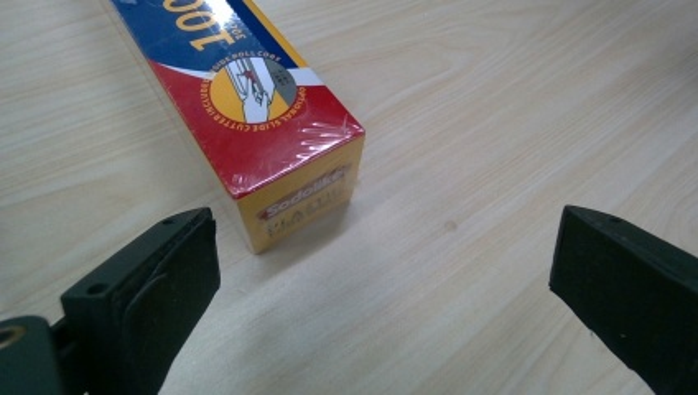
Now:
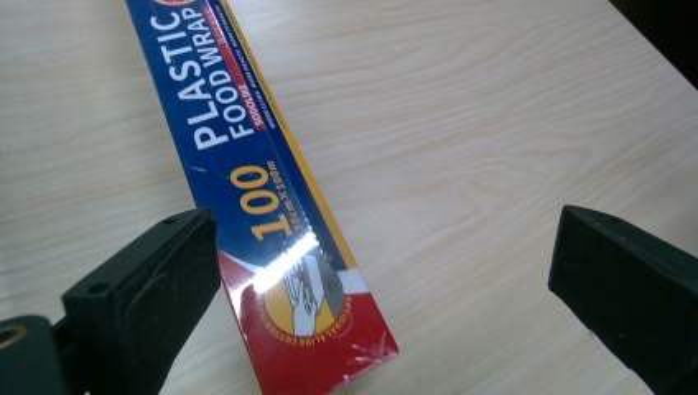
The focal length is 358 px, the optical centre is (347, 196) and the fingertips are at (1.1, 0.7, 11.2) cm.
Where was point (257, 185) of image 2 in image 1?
[192, 7]
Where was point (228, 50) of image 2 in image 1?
out of view
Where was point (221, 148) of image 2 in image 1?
out of view
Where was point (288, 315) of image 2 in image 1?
[238, 107]
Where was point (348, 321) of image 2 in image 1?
[304, 107]
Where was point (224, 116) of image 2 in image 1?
out of view
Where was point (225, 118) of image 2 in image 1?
out of view
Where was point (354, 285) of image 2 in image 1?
[308, 80]
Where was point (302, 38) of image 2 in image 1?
out of view
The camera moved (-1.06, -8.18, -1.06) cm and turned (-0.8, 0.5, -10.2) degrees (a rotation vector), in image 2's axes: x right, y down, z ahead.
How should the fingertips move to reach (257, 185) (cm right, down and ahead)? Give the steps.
Same point in image 1: (192, 7)
Lens distortion: small
Corrected for the turn = (192, 7) rotated by (0.8, -0.5, 10.2) degrees = (224, -25)
Disparity in y = -25 - 185 = -210 px
Pixels from centre = -25 - 196 = -221 px
Depth = (focal length * move down - pixels from centre * move ahead) / disparity = (358 * (-8.18) - (-221) * (-1.06)) / (-210) = (-2928.44 - 234.26) / (-210) = -3162.7 / (-210) = 15.1 cm
Right of the camera = (x - centre x) * depth / focal length = (257 - 347) * 15.1 / 358 = -3.8 cm
Down from the camera = (y - centre y) * depth / focal length = (185 - 196) * 15.1 / 358 = -0.5 cm
From the fingertips = (right, down, depth) - fingertips = (-3.8, -0.5, 15.1) - (1.1, 0.7, 11.2) = (-4.9, -1.2, 3.9) cm
Would the fingertips close on that exact spot? no
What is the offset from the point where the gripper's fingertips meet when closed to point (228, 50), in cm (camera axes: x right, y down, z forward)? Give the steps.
Same point in image 1: out of view, so can't triangulate
Depth ≈ 17.7 cm
Right of the camera = (x - centre x) * depth / focal length = (228 - 347) * 17.7 / 358 = -5.9 cm
Down from the camera = (y - centre y) * depth / focal length = (50 - 196) * 17.7 / 358 = -7.2 cm
From the fingertips = (right, down, depth) - fingertips = (-5.9, -7.2, 17.7) - (1.1, 0.7, 11.2) = (-7.0, -7.9, 6.5) cm
Would the fingertips close on that exact spot? no
